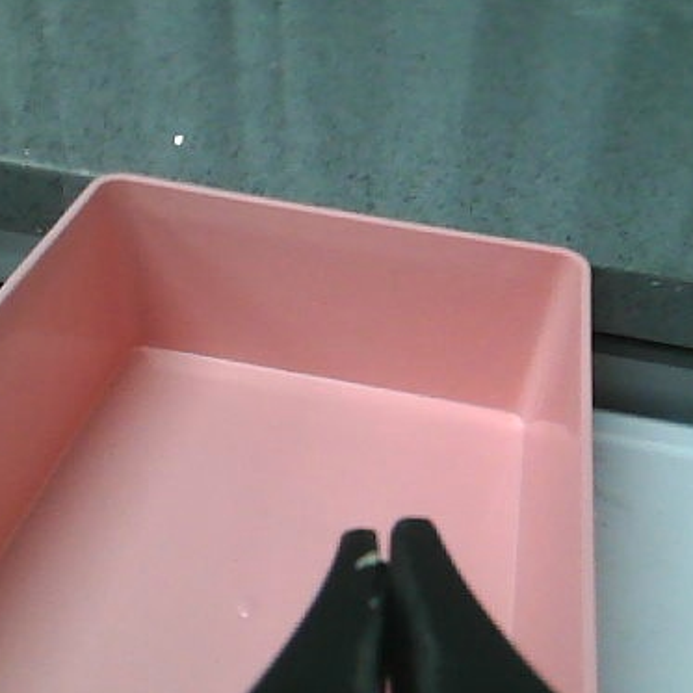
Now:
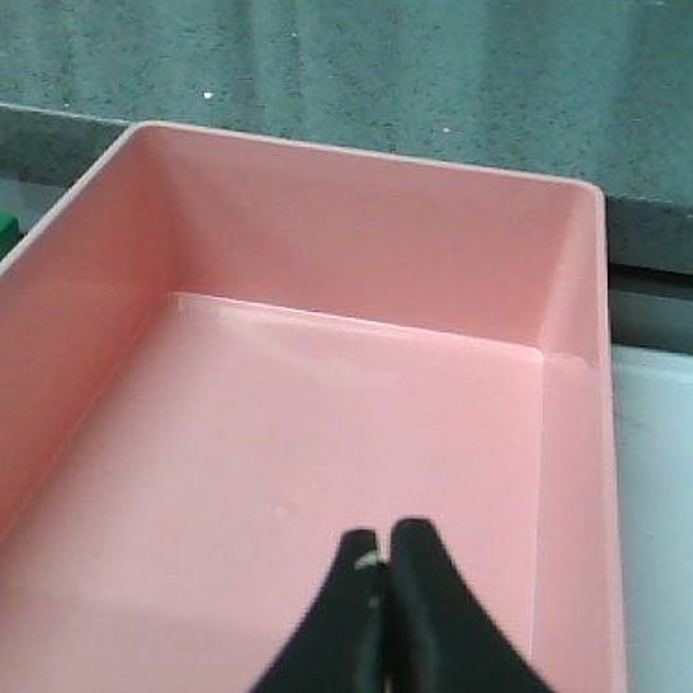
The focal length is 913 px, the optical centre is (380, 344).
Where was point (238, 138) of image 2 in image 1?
[208, 196]
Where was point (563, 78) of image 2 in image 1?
[552, 121]
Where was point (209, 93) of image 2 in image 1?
[179, 138]
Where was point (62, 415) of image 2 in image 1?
[15, 498]
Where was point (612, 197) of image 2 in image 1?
[598, 267]
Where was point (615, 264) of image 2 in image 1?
[600, 333]
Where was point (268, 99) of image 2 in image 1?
[242, 145]
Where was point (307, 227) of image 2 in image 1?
[280, 288]
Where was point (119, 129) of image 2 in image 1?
[84, 181]
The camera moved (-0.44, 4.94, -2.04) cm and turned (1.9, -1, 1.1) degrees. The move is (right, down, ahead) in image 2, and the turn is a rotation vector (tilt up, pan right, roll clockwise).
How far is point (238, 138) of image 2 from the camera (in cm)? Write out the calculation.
In image 1: (208, 196)
Lens distortion: small
With the camera's turn undone = (208, 196) rotated by (-1.9, 1, -1.1) degrees = (223, 230)
Disparity in y = 230 − 138 = 92 px
Pixels from centre = 230 − 344 = -114 px
Depth = (focal length × move down − pixels from centre × move ahead) / disparity = (913 × 4.94 − (-114) × (-2.04)) / 92 = (4510.22 − 232.56) / 92 = 4277.66 / 92 = 46.5 cm
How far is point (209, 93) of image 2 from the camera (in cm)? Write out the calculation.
In image 1: (179, 138)
Lens distortion: small
With the camera's turn undone = (179, 138) rotated by (-1.9, 1, -1.1) degrees = (193, 174)
Disparity in y = 174 − 93 = 81 px
Pixels from centre = 174 − 344 = -170 px
Depth = (focal length × move down − pixels from centre × move ahead) / disparity = (913 × 4.94 − (-170) × (-2.04)) / 81 = (4510.22 − 346.8) / 81 = 4163.42 / 81 = 51.4 cm
